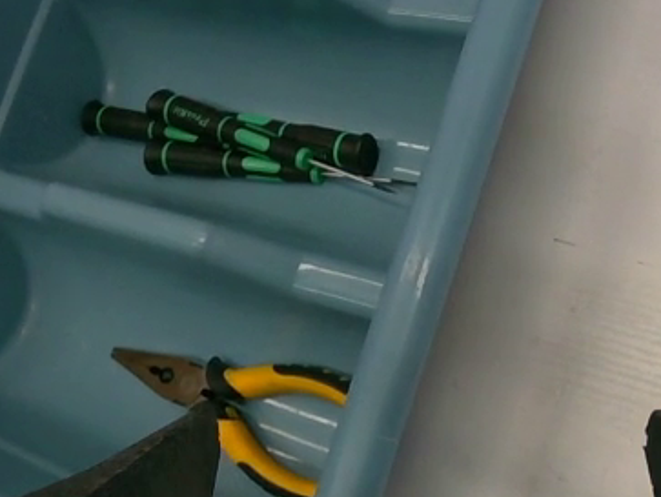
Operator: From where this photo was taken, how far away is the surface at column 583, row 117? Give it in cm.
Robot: It's roughly 30.5 cm from the lens.
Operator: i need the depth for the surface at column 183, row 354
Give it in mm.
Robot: Around 353 mm.
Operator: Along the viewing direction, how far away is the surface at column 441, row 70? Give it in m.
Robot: About 0.306 m from the camera.
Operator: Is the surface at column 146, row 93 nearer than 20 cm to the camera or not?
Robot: No
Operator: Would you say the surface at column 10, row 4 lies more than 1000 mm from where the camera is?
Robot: No
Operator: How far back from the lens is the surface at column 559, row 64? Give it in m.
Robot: Depth: 0.317 m.
